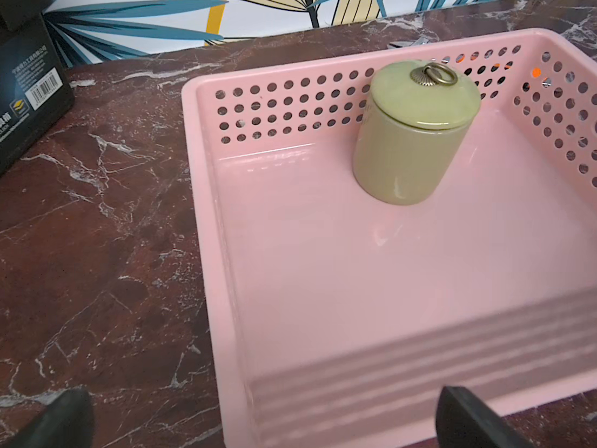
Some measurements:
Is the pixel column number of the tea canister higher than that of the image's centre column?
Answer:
yes
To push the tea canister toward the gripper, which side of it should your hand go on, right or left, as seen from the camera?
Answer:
right
